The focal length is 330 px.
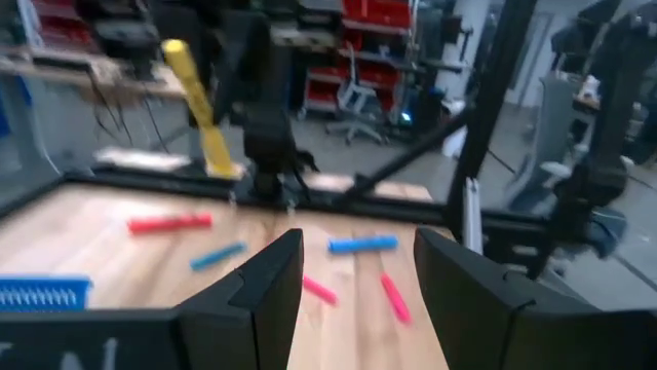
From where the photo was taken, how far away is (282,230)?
568mm

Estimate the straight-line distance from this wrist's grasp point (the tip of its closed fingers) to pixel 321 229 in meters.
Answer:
0.482

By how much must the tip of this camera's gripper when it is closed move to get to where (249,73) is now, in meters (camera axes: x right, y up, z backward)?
(-0.070, 0.104, -0.136)

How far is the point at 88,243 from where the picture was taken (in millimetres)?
473

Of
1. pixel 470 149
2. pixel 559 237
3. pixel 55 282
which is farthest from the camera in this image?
pixel 559 237

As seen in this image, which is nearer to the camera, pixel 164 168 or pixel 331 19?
pixel 331 19

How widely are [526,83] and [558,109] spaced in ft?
13.222

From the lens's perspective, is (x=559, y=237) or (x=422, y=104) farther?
(x=422, y=104)

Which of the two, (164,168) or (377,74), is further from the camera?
(377,74)

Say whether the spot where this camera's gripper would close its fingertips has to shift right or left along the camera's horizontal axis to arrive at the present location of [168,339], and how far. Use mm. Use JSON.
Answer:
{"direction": "left", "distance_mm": 28}

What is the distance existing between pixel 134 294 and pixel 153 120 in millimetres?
3338

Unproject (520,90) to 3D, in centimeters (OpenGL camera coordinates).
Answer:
(291.6, 149.0, -506.6)

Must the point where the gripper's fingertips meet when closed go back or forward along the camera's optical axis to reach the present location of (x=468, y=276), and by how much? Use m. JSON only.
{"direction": "back", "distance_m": 0.037}

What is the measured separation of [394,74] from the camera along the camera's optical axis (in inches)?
157.38

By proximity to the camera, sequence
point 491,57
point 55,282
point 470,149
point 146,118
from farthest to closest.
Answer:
point 146,118, point 470,149, point 491,57, point 55,282

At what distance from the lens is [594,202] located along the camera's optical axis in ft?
2.016

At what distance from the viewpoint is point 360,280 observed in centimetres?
47.9

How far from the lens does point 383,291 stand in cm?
46.5

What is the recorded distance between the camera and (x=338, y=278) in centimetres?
47.7

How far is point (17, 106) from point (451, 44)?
12.742ft

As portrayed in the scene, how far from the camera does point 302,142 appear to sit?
368.0cm

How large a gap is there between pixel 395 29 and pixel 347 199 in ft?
12.565

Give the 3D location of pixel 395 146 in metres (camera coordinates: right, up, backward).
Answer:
(0.766, 0.493, -3.954)

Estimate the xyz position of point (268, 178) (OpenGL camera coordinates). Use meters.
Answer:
(-0.115, 0.018, -0.612)

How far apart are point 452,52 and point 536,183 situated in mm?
2636

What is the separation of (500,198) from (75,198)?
1706 mm

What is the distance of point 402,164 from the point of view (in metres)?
0.597
